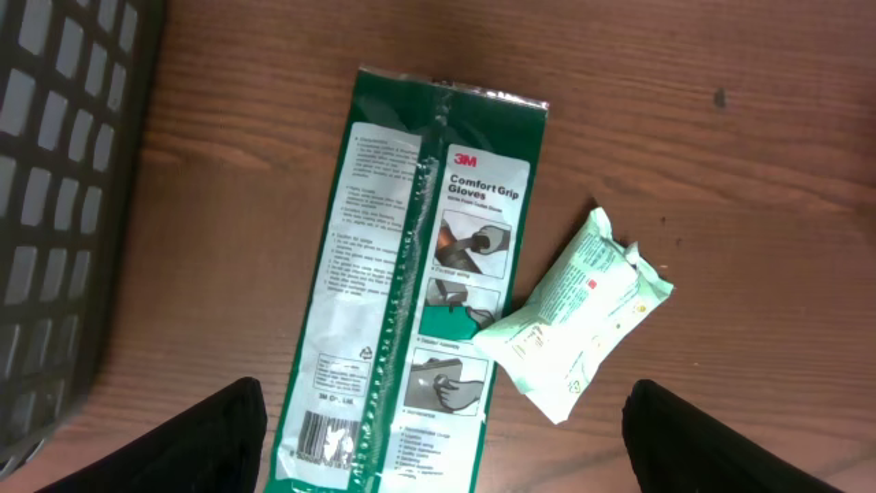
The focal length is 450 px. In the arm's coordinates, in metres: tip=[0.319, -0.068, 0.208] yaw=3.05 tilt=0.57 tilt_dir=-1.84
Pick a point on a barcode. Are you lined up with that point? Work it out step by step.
Barcode: at (330, 433)
Going straight down, the gripper lands at: (404, 329)
Gap right in the picture ≈ -0.045 m
Gap up in the picture ≈ -0.064 m
Picture right, in the arm's axes = (cos(yaw), sin(yaw)) = (cos(3.05), sin(3.05)) = (-0.996, 0.091)
Picture up, in the arm's axes = (-sin(yaw), cos(yaw)) = (-0.091, -0.996)
Move = gap right * picture right + gap up * picture up = -0.045 * (-0.996, 0.091) + (-0.064) * (-0.091, -0.996) = (0.051, 0.060) m
Goal = tip + move = (0.319, -0.068) + (0.051, 0.060) = (0.370, -0.008) m
Distance to move = sqrt(0.051^2 + 0.060^2) = 0.079 m
Lined up (within 0.02 m)? 0.079 >= 0.02, so no
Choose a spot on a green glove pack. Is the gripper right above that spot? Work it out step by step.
Green glove pack: at (381, 430)
Going straight down, the gripper lands at: (404, 329)
Gap right in the picture ≈ -0.014 m
Gap up in the picture ≈ -0.064 m
Picture right, in the arm's axes = (cos(yaw), sin(yaw)) = (cos(3.05), sin(3.05)) = (-0.996, 0.091)
Picture up, in the arm's axes = (-sin(yaw), cos(yaw)) = (-0.091, -0.996)
Move = gap right * picture right + gap up * picture up = -0.014 * (-0.996, 0.091) + (-0.064) * (-0.091, -0.996) = (0.020, 0.062) m
Goal = tip + move = (0.319, -0.068) + (0.020, 0.062) = (0.339, -0.006) m
Distance to move = sqrt(0.020^2 + 0.062^2) = 0.065 m
Lined up (within 0.02 m)? 0.065 >= 0.02, so no
